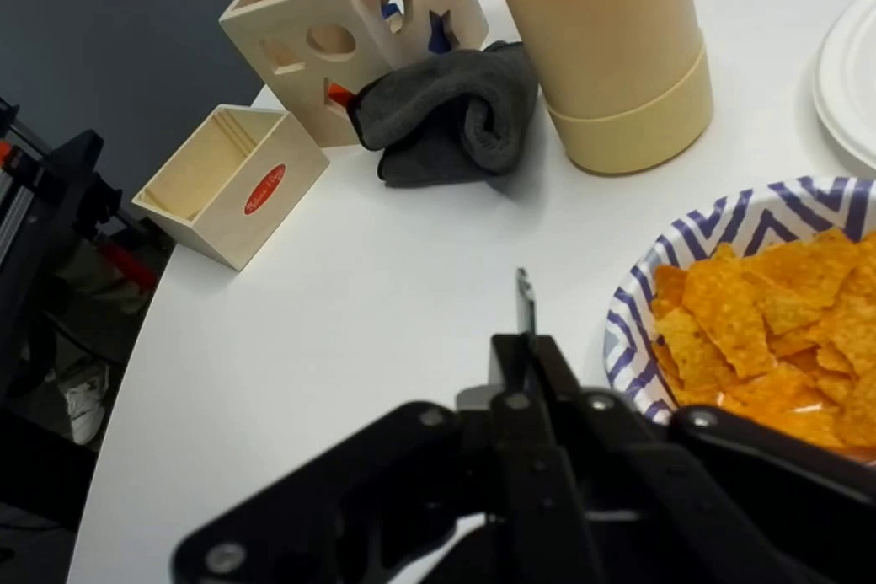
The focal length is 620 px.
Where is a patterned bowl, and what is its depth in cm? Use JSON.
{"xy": [782, 211], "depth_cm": 28.4}
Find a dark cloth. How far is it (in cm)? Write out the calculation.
Pixel: (446, 110)
Endpoints: (430, 58), (469, 181)
Size in the image = √((469 − 430)² + (181 − 58)²) = 129 px
Actual size ≈ 9.2 cm
Depth = focal length × actual size / size in the image = 620 × 9.2 / 129 = 44.2 cm
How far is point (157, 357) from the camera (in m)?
0.528
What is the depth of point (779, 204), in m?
0.284
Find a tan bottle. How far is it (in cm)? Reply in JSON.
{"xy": [617, 49], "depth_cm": 31.7}
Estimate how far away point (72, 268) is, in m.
1.813
